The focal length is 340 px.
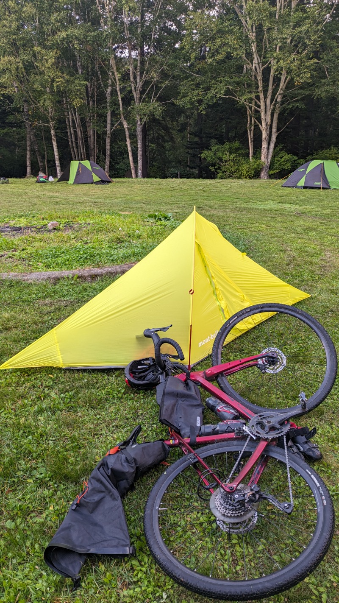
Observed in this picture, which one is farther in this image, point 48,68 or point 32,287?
point 48,68

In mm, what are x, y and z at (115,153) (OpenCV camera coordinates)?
(-5095, -14077, 32281)

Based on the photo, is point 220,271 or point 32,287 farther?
point 32,287

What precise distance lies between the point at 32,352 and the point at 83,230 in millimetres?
4726

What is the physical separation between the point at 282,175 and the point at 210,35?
10748mm

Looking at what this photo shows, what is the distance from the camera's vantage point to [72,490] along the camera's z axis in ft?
6.93

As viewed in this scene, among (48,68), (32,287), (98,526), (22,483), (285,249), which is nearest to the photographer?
(98,526)

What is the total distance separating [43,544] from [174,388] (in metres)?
1.18

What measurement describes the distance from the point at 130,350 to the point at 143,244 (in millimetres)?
3563

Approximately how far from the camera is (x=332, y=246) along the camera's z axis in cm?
689

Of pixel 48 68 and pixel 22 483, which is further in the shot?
pixel 48 68

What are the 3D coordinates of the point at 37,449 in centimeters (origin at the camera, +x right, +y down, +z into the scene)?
(-94, 105, 241)

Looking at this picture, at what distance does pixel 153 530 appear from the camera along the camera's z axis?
164 cm

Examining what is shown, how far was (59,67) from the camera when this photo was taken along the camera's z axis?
23.0m

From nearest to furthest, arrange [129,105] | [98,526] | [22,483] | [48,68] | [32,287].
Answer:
[98,526] < [22,483] < [32,287] < [48,68] < [129,105]

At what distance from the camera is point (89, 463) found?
2.27m

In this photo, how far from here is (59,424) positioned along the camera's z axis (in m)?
2.62

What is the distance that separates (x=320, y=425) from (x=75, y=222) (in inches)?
289

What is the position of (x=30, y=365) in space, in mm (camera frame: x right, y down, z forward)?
(-1309, 605, 3203)

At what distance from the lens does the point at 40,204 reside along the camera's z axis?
38.9ft

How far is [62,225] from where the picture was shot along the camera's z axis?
7973mm

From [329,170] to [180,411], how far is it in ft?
53.4

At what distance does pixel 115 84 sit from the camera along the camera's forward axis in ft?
83.7
